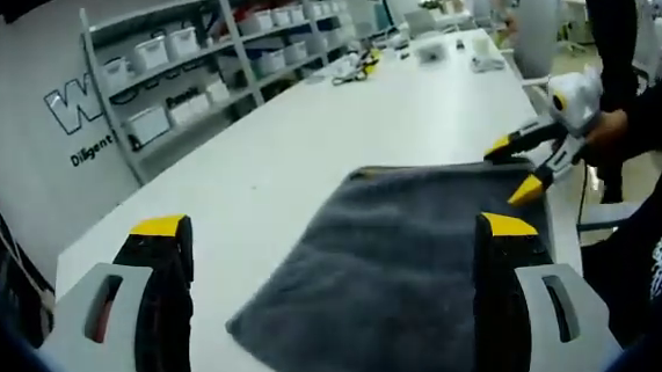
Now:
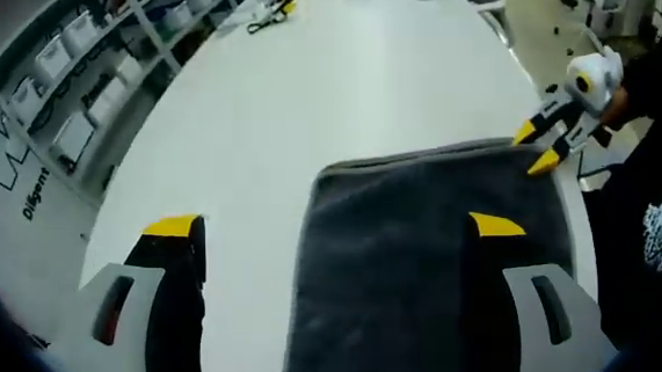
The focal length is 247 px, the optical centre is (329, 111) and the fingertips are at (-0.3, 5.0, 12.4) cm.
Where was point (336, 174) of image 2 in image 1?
[366, 173]
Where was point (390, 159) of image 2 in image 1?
[413, 167]
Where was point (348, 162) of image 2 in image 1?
[378, 166]
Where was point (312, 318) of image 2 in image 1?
[304, 260]
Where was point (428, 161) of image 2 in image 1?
[440, 169]
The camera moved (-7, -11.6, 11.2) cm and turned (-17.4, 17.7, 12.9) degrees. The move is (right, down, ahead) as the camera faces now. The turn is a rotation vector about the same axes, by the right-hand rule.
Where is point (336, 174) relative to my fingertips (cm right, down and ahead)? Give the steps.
Match in image 1: (366, 173)
Lens distortion: small
Corrected for the turn = (366, 173) rotated by (17.4, -17.7, -12.9) degrees = (293, 96)
Parallax in y = 96 - 174 = -78 px
Pixels from centre = 96 - 111 = -15 px
Depth = (focal length × move down - pixels from centre × move ahead) / parallax = (247 × (-11.6) - (-15) × 11.2) / (-78) = (-2865.2 - (-168)) / (-78) = -2697.2 / (-78) = 34.6 cm
Right of the camera ≈ 1.0 cm
Down from the camera ≈ 9.1 cm
Offset = (right, down, depth) - fingertips = (1.0, 9.1, 34.6) - (-0.3, 5.0, 12.4) = (1.3, 4.1, 22.2) cm
Is that point where the fingertips would close? no
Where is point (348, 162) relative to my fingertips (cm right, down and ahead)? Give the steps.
Match in image 1: (378, 166)
Lens distortion: small
Corrected for the turn = (378, 166) rotated by (17.4, -17.7, -12.9) degrees = (303, 86)
Parallax in y = 86 - 162 = -76 px
Pixels from centre = 86 - 111 = -25 px
Depth = (focal length × move down - pixels from centre × move ahead) / parallax = (247 × (-11.6) - (-25) × 11.2) / (-76) = (-2865.2 - (-280)) / (-76) = -2585.2 / (-76) = 34.0 cm
Right of the camera ≈ 2.6 cm
Down from the camera ≈ 7.3 cm
Offset = (right, down, depth) - fingertips = (2.6, 7.3, 34.0) - (-0.3, 5.0, 12.4) = (2.9, 2.3, 21.6) cm
Is that point where the fingertips would close? no
